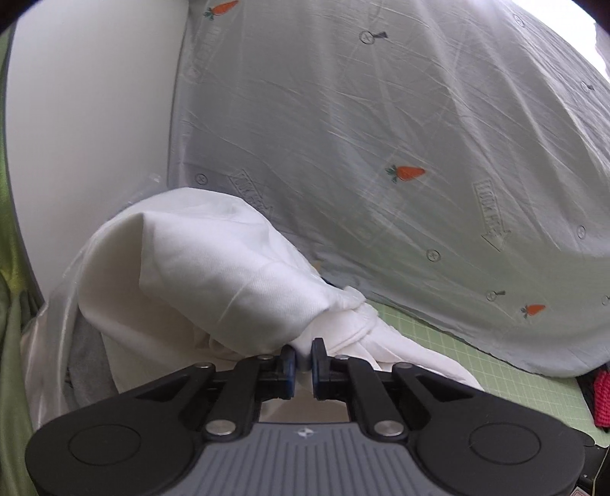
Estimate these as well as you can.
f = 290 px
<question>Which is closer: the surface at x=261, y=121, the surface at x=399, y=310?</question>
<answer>surface at x=261, y=121</answer>
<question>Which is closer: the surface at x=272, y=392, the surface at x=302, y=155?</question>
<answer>surface at x=272, y=392</answer>
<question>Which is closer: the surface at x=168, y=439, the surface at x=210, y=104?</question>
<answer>surface at x=168, y=439</answer>
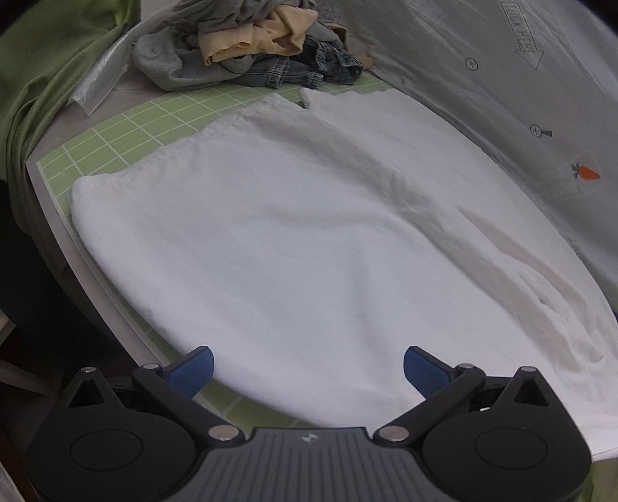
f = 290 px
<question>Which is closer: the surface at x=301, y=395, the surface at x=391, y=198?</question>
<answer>surface at x=301, y=395</answer>
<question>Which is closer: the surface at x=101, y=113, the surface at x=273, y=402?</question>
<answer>surface at x=273, y=402</answer>
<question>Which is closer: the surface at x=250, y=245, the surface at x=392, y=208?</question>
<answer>surface at x=250, y=245</answer>
